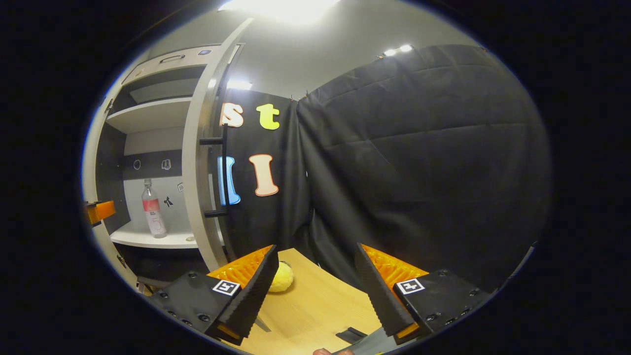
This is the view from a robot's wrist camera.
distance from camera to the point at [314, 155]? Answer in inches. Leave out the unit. 43.6
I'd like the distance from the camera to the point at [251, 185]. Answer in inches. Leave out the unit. 35.5
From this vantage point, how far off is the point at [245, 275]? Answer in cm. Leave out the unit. 8.4
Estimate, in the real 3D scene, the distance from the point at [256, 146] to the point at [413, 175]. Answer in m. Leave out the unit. 0.939
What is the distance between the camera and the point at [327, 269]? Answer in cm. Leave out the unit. 97.8
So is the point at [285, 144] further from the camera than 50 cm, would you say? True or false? True.
